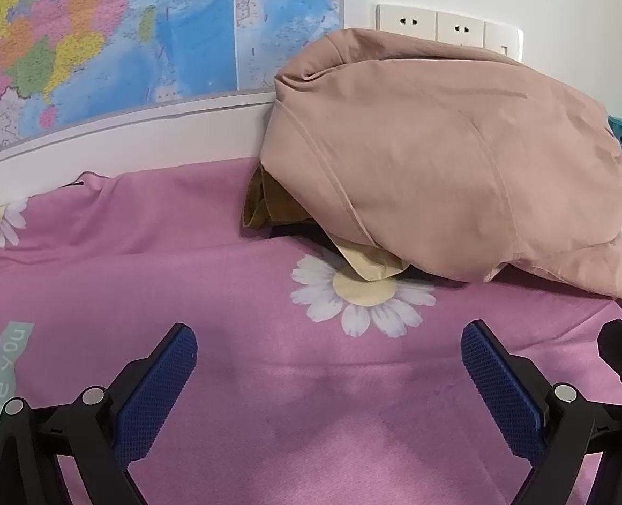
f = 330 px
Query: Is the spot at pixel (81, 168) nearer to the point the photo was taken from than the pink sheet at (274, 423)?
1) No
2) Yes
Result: 1
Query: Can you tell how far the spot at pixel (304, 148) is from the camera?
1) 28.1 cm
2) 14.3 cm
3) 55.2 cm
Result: 1
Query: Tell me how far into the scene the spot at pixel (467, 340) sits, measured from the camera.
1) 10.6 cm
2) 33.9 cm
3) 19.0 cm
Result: 1
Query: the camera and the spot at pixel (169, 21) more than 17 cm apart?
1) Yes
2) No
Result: 1
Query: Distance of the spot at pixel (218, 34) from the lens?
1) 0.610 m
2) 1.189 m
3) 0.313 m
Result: 3
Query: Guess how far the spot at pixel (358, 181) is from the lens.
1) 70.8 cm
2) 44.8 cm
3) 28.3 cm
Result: 3
